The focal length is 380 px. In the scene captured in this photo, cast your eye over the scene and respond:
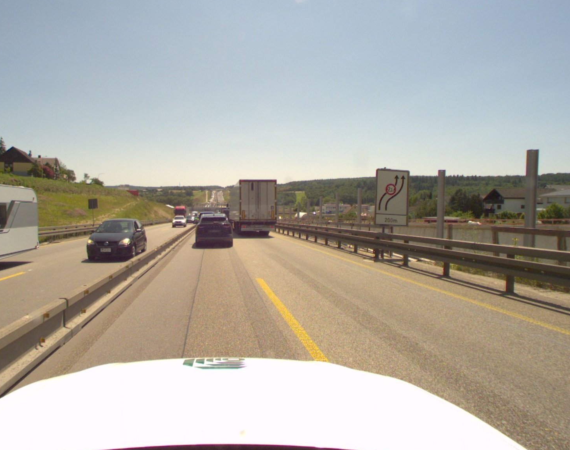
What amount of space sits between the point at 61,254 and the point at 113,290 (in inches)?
369

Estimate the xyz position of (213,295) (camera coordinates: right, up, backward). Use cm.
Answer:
(-138, -131, -705)

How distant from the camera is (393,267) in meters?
11.7

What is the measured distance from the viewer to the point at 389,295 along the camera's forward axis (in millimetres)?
7682

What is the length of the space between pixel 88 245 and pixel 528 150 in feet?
62.2

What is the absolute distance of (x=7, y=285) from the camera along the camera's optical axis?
7468 millimetres

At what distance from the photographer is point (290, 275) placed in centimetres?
982

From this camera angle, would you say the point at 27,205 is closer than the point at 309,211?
Yes

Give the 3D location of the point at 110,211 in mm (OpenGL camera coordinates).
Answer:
(-35849, 2675, -72538)

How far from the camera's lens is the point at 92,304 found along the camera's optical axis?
5424 mm

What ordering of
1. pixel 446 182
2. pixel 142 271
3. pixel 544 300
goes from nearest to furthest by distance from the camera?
pixel 544 300, pixel 142 271, pixel 446 182

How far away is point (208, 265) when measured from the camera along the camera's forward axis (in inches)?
450

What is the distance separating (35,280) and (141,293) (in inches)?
130

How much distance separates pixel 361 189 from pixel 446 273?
63.2 ft

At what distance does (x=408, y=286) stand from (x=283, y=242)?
12552 mm

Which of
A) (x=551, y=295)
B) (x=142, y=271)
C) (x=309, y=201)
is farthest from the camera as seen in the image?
(x=309, y=201)

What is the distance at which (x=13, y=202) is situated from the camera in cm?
1016

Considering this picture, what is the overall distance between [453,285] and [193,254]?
9.05m

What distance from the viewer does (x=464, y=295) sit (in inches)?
314

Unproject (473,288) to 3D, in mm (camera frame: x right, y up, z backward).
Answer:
(3716, -1269, -8770)

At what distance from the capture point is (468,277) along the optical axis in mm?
10146

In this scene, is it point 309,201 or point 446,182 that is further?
point 309,201
